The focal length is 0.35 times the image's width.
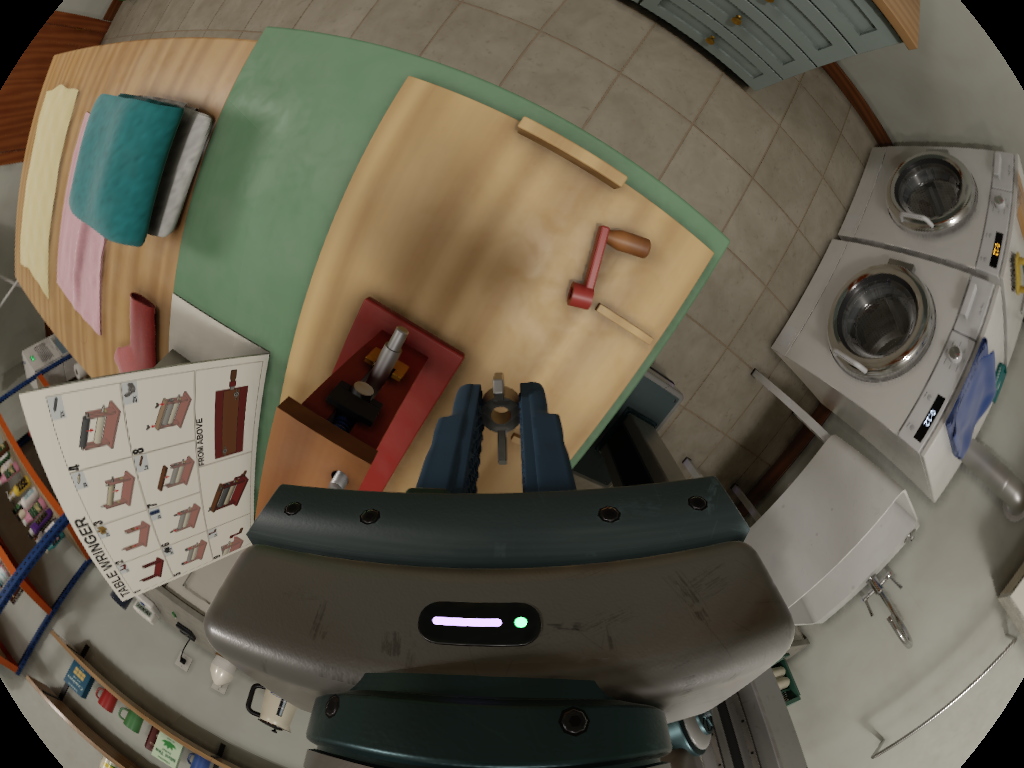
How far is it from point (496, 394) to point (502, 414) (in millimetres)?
27

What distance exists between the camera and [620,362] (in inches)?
13.50

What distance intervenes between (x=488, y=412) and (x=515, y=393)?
0.051 feet

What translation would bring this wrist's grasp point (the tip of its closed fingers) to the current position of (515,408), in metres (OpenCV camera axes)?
(0.006, 0.002, -0.012)

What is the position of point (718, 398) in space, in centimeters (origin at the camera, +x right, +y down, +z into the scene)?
(87.4, 6.1, 133.2)

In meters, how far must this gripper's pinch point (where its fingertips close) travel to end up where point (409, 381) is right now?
0.131

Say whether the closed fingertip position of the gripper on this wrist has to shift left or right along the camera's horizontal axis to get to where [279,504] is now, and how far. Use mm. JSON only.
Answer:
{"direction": "left", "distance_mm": 51}

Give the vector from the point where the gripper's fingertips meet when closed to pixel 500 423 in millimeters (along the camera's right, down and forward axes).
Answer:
(0, 9, -8)

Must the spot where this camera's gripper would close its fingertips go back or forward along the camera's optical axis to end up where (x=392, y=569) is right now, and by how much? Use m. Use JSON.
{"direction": "back", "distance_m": 0.108}

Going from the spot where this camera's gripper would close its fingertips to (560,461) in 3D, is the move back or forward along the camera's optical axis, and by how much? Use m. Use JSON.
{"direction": "back", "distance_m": 0.059}

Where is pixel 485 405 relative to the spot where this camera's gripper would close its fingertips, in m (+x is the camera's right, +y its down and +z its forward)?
(-0.006, 0.001, -0.012)

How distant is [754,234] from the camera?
1.044m

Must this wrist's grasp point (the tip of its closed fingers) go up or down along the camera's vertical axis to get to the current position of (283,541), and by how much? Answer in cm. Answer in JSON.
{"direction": "down", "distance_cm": 2.5}

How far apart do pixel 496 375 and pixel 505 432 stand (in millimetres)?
28

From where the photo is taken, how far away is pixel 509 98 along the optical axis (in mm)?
248

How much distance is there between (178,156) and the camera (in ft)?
0.696

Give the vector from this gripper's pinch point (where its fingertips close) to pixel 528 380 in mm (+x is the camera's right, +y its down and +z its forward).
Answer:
(21, -12, 187)

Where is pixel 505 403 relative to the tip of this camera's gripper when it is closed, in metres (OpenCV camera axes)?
(0.002, 0.000, -0.013)

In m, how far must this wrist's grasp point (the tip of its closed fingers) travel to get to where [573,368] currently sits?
0.195

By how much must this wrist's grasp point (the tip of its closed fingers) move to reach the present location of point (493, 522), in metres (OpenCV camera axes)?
(0.001, 0.019, -0.096)
